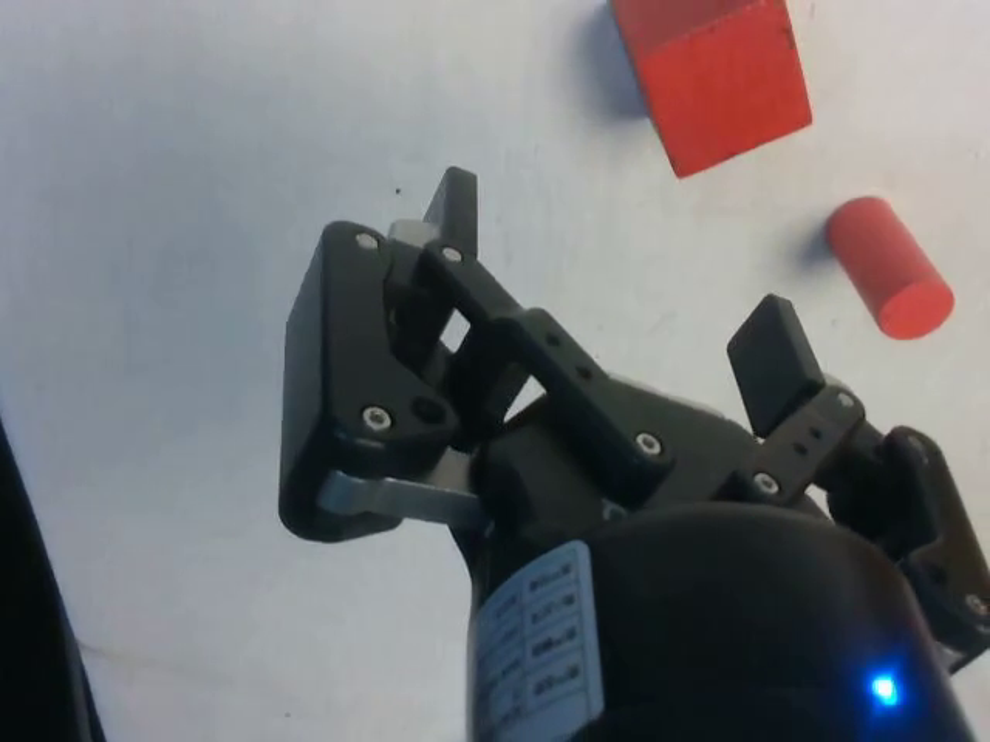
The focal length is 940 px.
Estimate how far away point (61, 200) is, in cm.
37.4
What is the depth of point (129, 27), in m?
0.332
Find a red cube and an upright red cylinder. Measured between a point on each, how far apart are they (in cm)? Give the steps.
Red cube: at (710, 70), depth ≈ 30.5 cm
Upright red cylinder: at (888, 268), depth ≈ 37.0 cm
Gap across the image ≈ 10.1 cm
Depth gap = 37.0 − 30.5 = 6.5 cm
Total distance = √(gap across the image² + depth gap²) = √(10.1² + 6.5²) = 12.0 cm
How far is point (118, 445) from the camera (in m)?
0.464
